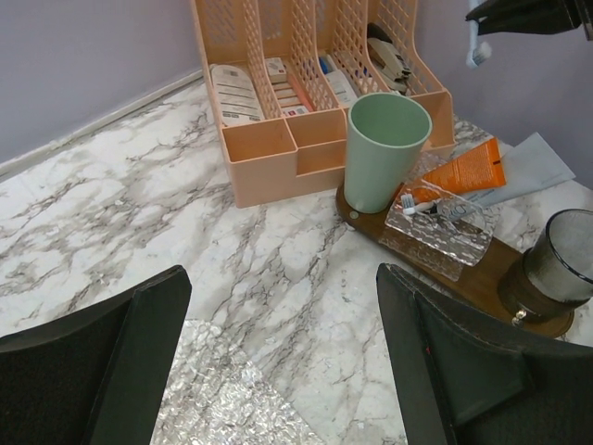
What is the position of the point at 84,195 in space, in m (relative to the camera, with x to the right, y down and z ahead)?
(-0.296, -0.044, 0.496)

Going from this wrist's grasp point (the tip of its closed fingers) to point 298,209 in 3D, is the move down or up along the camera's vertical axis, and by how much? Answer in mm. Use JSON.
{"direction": "up", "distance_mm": 43}

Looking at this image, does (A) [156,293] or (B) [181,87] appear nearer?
(A) [156,293]

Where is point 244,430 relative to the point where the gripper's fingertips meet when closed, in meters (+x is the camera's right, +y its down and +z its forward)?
(-0.046, 0.176, 0.196)

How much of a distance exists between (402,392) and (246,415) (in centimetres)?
28.3

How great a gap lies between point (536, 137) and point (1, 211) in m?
0.620

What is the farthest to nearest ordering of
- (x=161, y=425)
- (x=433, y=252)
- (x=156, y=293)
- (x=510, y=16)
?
(x=433, y=252) > (x=161, y=425) > (x=510, y=16) > (x=156, y=293)

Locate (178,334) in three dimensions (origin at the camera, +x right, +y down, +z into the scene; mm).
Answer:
(-46, 40, 136)

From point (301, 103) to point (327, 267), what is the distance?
1.011ft

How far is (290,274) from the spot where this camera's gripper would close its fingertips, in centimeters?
29.4

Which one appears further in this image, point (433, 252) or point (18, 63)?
point (18, 63)

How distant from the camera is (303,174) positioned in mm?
476

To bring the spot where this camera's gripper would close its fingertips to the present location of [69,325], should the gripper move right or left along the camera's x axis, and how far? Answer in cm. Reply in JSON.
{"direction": "left", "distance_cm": 4.7}

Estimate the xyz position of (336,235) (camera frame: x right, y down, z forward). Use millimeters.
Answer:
(48, 11, 475)

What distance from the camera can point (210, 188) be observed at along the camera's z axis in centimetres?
51.0

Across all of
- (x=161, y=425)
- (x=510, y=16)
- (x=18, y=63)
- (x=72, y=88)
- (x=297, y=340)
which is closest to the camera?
(x=510, y=16)

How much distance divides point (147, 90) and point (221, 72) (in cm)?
13.5

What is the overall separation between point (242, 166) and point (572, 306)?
370 millimetres

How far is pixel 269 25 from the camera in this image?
621 mm

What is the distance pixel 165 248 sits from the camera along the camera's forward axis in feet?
1.487

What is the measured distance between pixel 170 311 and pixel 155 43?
0.599 meters

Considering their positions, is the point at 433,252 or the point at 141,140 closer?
the point at 433,252

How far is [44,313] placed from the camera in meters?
0.400

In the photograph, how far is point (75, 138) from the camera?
55.7cm

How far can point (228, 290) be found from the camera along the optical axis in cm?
42.5

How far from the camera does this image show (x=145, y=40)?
0.574 meters

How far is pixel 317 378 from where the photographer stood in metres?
0.374
